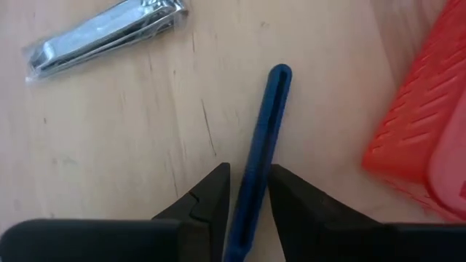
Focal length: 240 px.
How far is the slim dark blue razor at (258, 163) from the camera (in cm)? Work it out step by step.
Physical size ≈ 1.0 cm
Edge pixels: (247, 161), (270, 166)
Size in the image = √((270 − 247)² + (166 − 161)²) = 24 px
Distance = focal length × physical size ÷ size in the image = 240 × 1.0 ÷ 24 = 10.0 cm
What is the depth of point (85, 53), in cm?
11.2
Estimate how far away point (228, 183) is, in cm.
9.3
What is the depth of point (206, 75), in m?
0.114
